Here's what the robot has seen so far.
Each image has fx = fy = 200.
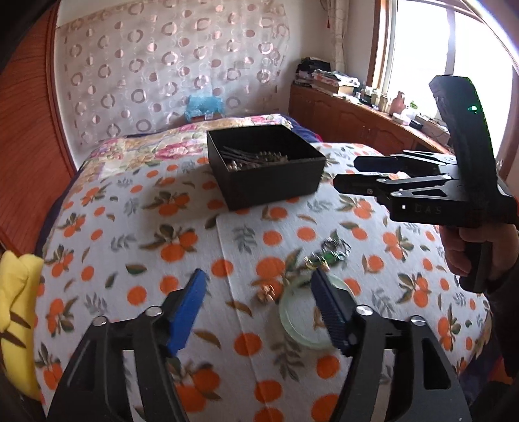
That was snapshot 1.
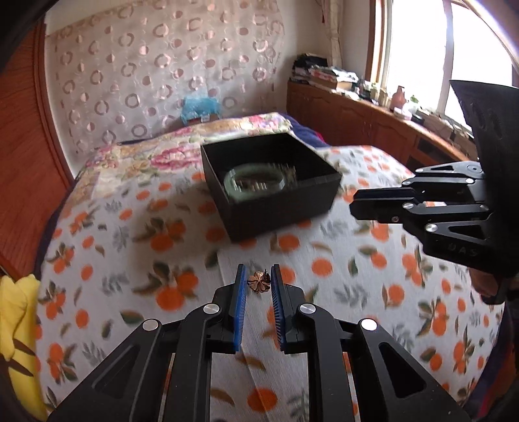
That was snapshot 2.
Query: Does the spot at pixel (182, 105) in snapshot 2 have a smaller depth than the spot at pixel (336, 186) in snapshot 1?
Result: nope
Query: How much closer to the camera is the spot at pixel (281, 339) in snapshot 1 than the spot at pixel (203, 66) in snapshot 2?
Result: 127.1 cm
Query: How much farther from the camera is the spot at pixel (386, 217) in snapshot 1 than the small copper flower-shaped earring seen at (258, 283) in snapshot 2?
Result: 12.7 cm
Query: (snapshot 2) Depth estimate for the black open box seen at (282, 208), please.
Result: approx. 19.1 cm
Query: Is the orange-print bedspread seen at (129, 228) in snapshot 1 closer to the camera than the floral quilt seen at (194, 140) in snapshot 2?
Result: yep
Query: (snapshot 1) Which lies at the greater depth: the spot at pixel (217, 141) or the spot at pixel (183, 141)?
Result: the spot at pixel (183, 141)
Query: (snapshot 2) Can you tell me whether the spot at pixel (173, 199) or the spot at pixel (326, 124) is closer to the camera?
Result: the spot at pixel (173, 199)
